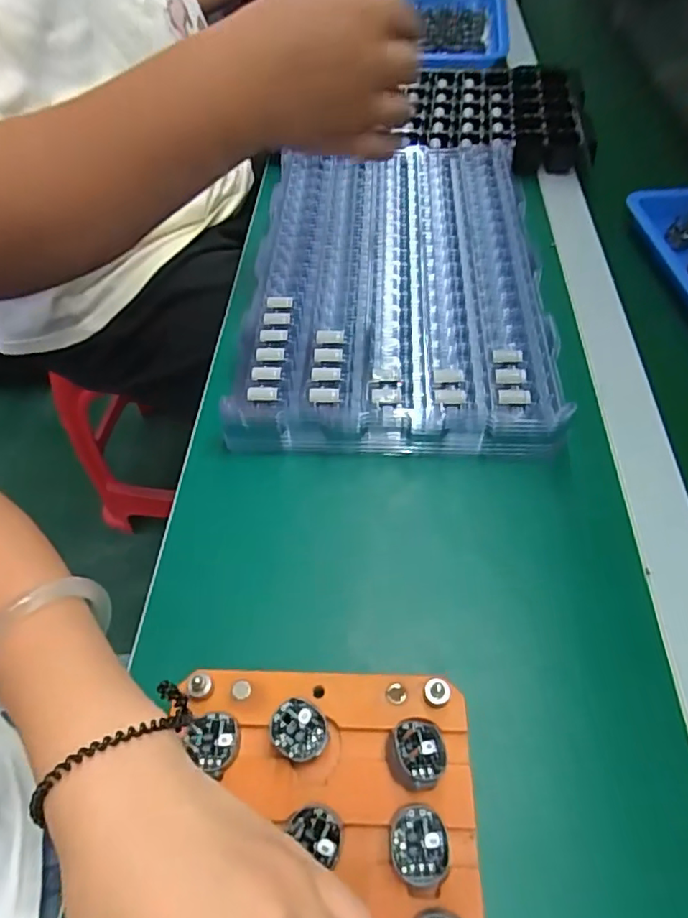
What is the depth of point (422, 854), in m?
0.245
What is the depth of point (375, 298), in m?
0.473
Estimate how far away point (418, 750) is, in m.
0.268
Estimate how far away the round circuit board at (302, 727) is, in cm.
27.9
